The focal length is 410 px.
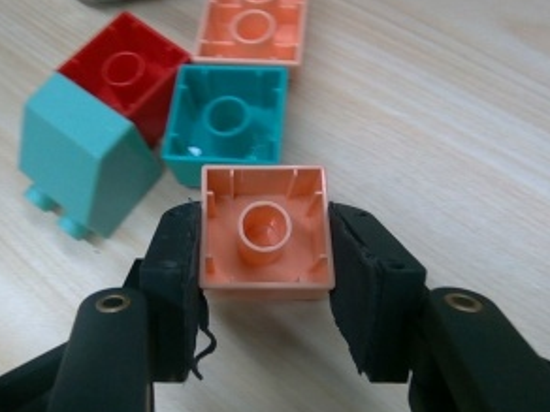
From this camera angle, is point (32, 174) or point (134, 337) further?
point (32, 174)

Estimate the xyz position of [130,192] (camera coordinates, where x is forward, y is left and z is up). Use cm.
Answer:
(12.1, 4.4, 0.4)

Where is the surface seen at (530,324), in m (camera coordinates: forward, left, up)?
(0.116, -0.067, -0.032)

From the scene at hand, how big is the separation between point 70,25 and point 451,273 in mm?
166

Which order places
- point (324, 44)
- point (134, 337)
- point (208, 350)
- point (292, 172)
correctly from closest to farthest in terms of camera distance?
point (134, 337) < point (292, 172) < point (208, 350) < point (324, 44)

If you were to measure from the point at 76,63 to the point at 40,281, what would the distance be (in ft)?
0.230

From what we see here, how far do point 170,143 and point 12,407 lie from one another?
74mm

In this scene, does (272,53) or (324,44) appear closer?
(272,53)

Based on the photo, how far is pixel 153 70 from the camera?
0.126 metres

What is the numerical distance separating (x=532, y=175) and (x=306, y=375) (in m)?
0.090

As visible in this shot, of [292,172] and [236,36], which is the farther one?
[236,36]

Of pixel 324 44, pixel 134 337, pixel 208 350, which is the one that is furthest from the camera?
pixel 324 44

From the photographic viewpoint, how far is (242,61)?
0.121m

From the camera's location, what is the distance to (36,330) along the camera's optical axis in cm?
11.6

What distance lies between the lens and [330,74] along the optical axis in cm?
14.6

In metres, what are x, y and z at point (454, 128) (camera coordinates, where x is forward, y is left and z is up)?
(0.138, -0.057, 0.025)

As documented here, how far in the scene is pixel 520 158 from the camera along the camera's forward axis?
0.438ft

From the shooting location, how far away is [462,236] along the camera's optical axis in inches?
4.93

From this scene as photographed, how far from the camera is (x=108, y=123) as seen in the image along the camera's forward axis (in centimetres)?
10.4

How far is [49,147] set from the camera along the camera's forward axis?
0.107 meters

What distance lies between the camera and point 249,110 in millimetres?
118

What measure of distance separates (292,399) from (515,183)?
0.091m

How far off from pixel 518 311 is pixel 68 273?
130 mm
